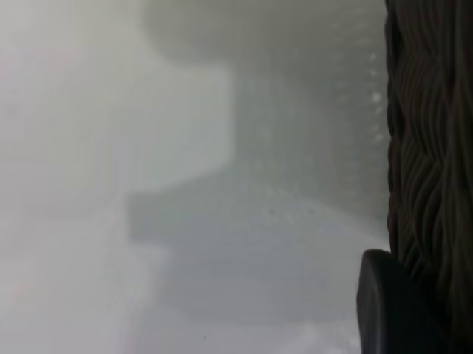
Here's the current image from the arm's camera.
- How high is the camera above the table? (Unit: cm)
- 19.5cm
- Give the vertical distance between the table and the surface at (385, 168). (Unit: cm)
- 0.0cm
